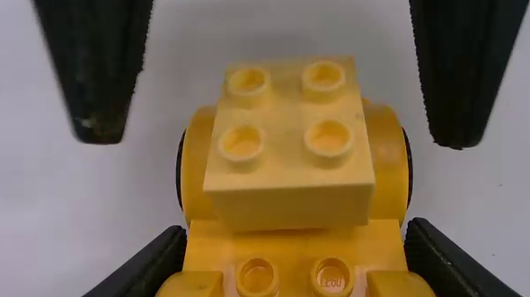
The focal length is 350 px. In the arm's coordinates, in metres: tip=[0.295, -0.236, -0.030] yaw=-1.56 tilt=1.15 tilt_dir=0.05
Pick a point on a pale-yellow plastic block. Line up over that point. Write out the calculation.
Pale-yellow plastic block: at (289, 163)
Going straight down, the gripper lands at: (292, 242)
Error right in the picture ≈ 0.002 m
Error up in the picture ≈ 0.001 m
Picture right, in the arm's axes = (cos(yaw), sin(yaw)) = (cos(-1.56), sin(-1.56)) = (0.011, -1.000)
Picture up, in the arm's axes = (-sin(yaw), cos(yaw)) = (1.000, 0.011)
Move = error right * picture right + error up * picture up = 0.002 * (0.011, -1.000) + 0.001 * (1.000, 0.011) = (0.001, -0.002) m
Target = tip + move = (0.295, -0.236) + (0.001, -0.002) = (0.296, -0.238) m
Distance to move = sqrt(0.001^2 + (-0.002)^2) = 0.002 m
Already lined up (within 0.02 m)? 0.002 < 0.02, so yes
